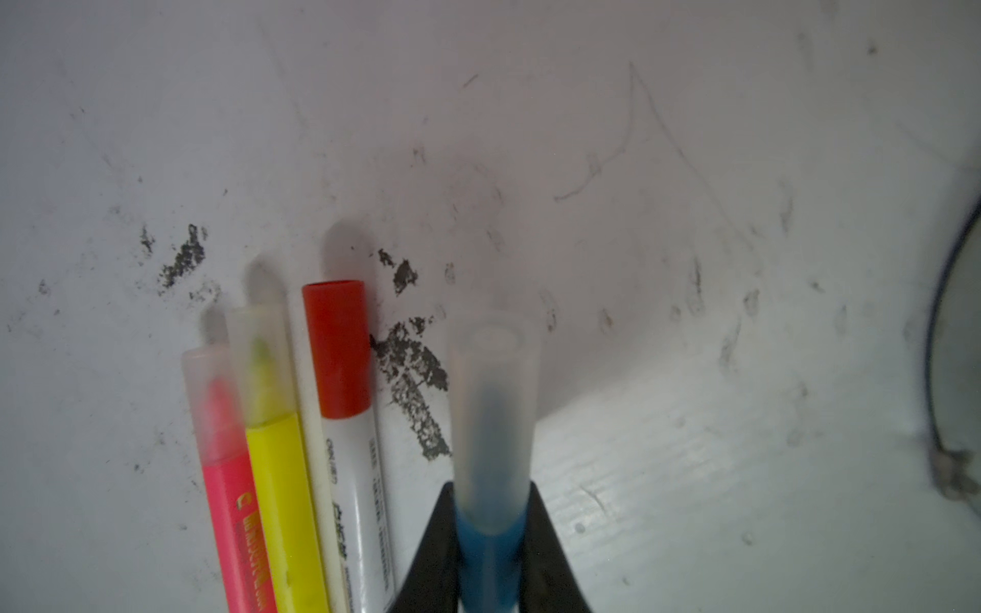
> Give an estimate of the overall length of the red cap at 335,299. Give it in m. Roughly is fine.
0.04 m
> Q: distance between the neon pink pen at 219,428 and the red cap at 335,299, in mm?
60 mm
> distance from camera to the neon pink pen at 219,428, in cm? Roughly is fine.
11 cm
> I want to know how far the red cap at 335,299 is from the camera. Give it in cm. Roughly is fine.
10 cm
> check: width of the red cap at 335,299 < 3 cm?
Yes
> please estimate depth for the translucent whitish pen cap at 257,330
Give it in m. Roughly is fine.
0.11 m
